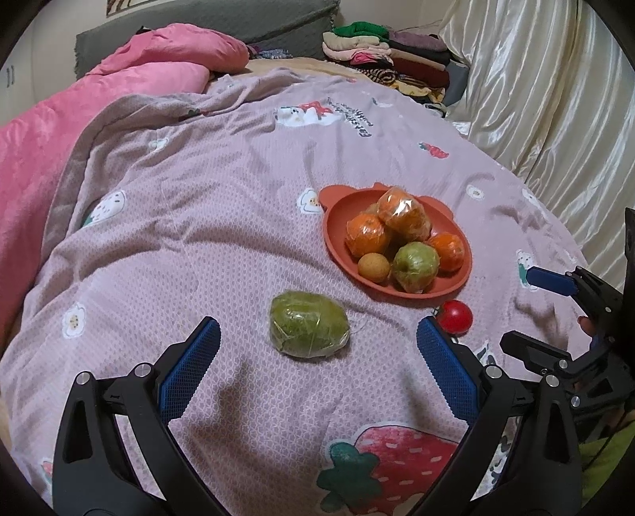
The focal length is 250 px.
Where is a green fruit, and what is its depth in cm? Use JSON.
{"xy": [308, 328], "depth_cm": 13.9}
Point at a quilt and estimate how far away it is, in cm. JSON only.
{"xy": [191, 222], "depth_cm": 19.6}
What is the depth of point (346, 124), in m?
0.417
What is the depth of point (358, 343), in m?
0.166
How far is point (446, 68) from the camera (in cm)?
127.7
